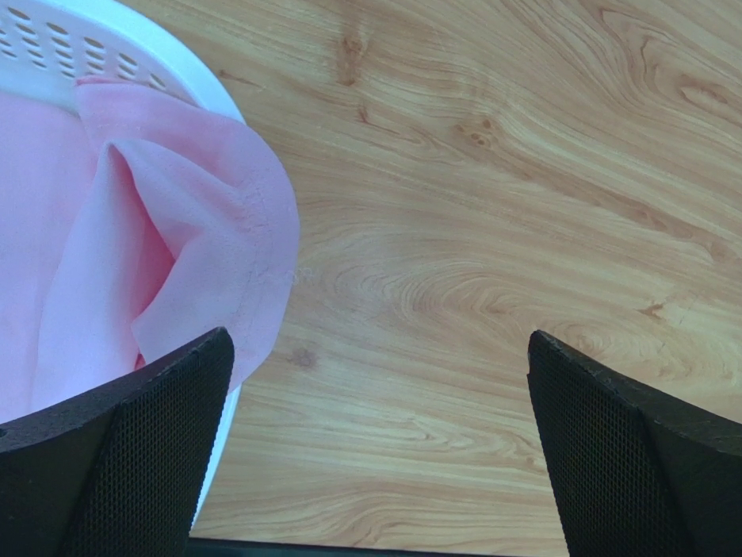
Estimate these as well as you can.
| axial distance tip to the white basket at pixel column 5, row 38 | 116 mm |
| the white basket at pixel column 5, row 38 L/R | Left |
